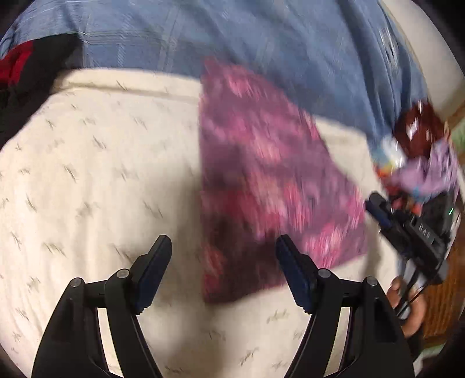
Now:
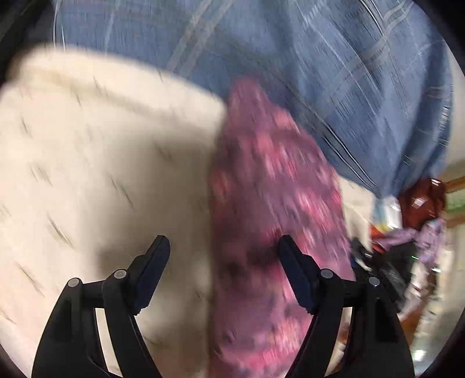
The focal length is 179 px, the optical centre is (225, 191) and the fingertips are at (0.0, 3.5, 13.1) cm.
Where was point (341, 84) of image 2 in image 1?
[267, 43]
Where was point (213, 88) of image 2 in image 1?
[187, 72]
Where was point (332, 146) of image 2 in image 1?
[288, 88]
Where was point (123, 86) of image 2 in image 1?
[134, 83]
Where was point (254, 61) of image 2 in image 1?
[204, 49]
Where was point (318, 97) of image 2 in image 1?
[255, 55]
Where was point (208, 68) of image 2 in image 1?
[181, 62]
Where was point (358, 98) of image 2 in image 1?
[286, 47]
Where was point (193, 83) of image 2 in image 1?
[175, 74]
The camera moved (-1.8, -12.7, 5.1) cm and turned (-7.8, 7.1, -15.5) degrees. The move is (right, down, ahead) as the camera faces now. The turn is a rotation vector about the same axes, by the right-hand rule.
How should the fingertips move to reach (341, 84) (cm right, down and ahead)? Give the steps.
Match in image 1: (267, 43)
Lens distortion: too large to triangulate
Depth ≈ 13.4 cm
Right of the camera ≈ 12.2 cm
Down from the camera ≈ -11.3 cm
From the fingertips = (right, down, depth) - fingertips = (12.2, -11.3, 13.4) - (0.0, 3.5, 13.1) = (12.2, -14.8, 0.3) cm
Between the fingers? no
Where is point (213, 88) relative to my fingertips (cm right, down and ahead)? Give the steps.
Match in image 1: (187, 72)
Lens distortion: too large to triangulate
Depth ≈ 13.9 cm
Right of the camera ≈ -1.0 cm
Down from the camera ≈ -9.1 cm
From the fingertips = (right, down, depth) - fingertips = (-1.0, -9.1, 13.9) - (0.0, 3.5, 13.1) = (-1.0, -12.6, 0.8) cm
Between the fingers? no
